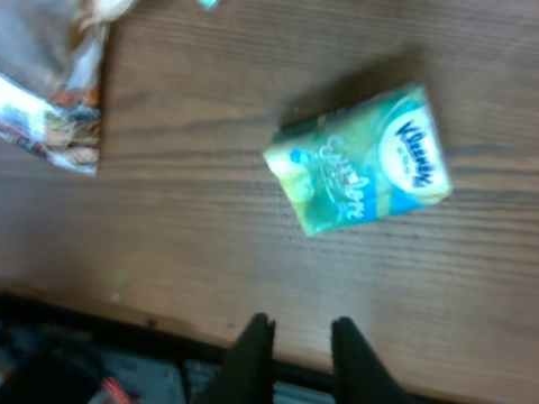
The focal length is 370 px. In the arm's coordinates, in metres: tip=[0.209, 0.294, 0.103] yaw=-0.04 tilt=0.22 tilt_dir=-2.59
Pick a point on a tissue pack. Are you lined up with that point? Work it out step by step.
Tissue pack: at (358, 174)
Going straight down, the gripper lands at: (347, 186)
Error right in the picture ≈ 0.005 m
Error up in the picture ≈ 0.006 m
Picture right, in the arm's axes = (cos(yaw), sin(yaw)) = (cos(-0.04), sin(-0.04)) = (0.999, -0.040)
Picture up, in the arm's axes = (-sin(yaw), cos(yaw)) = (0.040, 0.999)
Move = error right · picture right + error up · picture up = 0.005 · (0.999, -0.040) + 0.006 · (0.040, 0.999) = (0.005, 0.006) m
New position = tip + move = (0.209, 0.294) + (0.005, 0.006) = (0.214, 0.300) m
Distance to move = √(0.005² + 0.006²) = 0.008 m
Lined up (within 0.02 m)? 0.008 < 0.02, so yes
